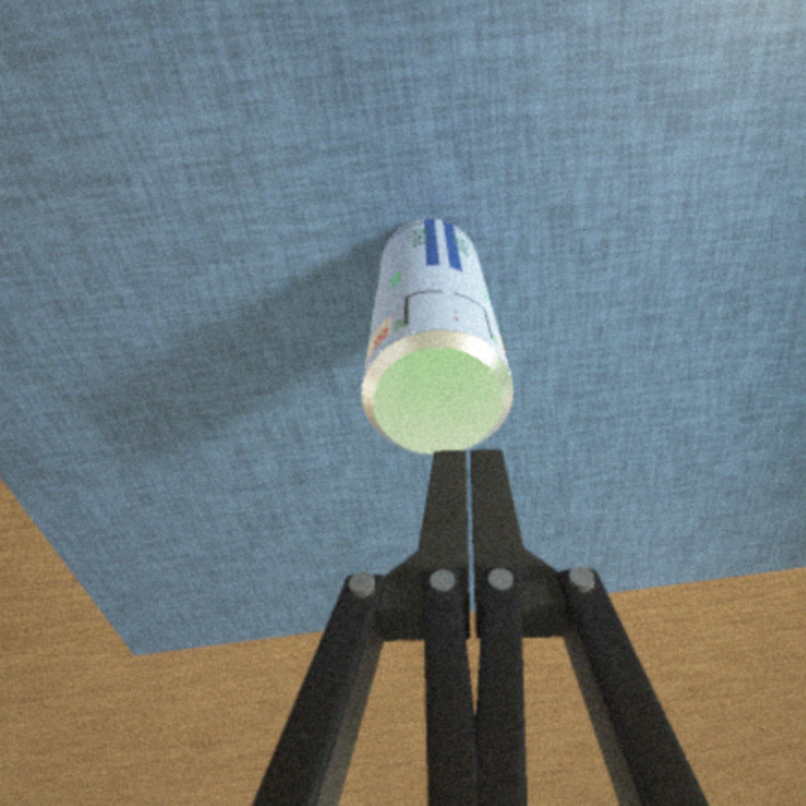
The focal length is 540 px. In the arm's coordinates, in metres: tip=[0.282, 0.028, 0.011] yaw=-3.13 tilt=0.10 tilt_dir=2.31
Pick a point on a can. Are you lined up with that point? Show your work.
Can: at (434, 345)
Going straight down, the gripper lands at: (457, 377)
Error right in the picture ≈ -0.008 m
Error up in the picture ≈ 0.012 m
Picture right, in the arm's axes = (cos(yaw), sin(yaw)) = (cos(-3.13), sin(-3.13)) = (-1.000, -0.012)
Picture up, in the arm's axes = (-sin(yaw), cos(yaw)) = (0.012, -1.000)
Move = error right × picture right + error up × picture up = -0.008 × (-1.000, -0.012) + 0.012 × (0.012, -1.000) = (0.008, -0.012) m
Goal = tip + move = (0.282, 0.028) + (0.008, -0.012) = (0.290, 0.016) m
Length of the move = √(0.008² + (-0.012)²) = 0.014 m
Lined up (within 0.02 m)? 0.014 < 0.02, so yes
